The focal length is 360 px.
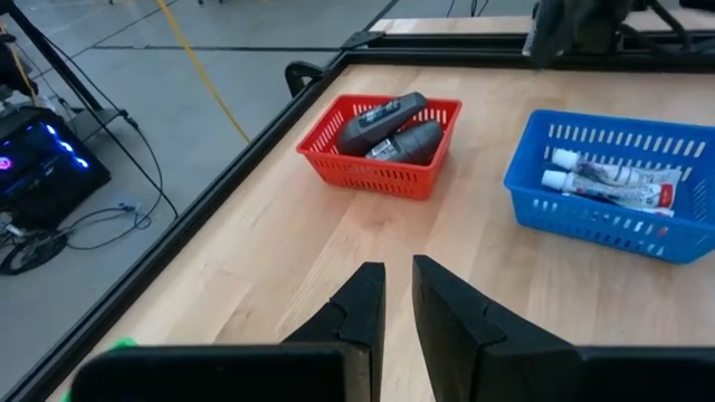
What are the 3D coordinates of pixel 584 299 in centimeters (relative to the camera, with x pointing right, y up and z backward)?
(17.2, -7.3, -27.5)

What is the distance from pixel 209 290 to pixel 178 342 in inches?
2.09

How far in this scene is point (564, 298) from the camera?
0.279m

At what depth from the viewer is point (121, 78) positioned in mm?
3377

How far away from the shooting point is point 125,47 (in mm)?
3963

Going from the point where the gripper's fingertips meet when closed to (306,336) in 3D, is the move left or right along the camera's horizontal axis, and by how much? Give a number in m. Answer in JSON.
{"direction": "left", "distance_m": 0.019}

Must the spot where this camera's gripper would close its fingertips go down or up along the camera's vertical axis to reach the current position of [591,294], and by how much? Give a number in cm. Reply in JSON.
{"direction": "down", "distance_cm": 5.0}

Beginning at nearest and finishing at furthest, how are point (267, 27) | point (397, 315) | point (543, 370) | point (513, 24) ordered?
point (543, 370)
point (397, 315)
point (513, 24)
point (267, 27)

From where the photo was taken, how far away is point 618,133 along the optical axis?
0.330 m

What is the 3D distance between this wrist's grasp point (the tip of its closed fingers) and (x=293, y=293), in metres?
0.246

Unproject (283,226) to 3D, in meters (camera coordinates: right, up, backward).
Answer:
(-0.085, -0.023, -0.398)

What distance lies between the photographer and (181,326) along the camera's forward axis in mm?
336

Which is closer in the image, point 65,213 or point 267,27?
point 65,213

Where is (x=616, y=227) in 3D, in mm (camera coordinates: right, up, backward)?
(198, -17, -277)

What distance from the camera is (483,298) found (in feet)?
0.251

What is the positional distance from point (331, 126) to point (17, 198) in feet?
7.347

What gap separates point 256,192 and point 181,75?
3.224 meters

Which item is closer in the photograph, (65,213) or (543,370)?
(543,370)

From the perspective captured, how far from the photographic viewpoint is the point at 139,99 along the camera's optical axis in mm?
2935

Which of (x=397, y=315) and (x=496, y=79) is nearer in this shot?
(x=397, y=315)

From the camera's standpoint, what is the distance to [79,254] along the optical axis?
5.736 ft

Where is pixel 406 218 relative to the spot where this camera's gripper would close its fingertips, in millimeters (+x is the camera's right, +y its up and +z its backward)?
(36, 5, -259)

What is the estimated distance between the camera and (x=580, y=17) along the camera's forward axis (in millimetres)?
262

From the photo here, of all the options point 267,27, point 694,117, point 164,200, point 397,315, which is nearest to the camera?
point 397,315

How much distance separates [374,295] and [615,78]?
525 mm

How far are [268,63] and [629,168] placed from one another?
118.85 inches

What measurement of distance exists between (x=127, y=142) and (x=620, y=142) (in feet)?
9.356
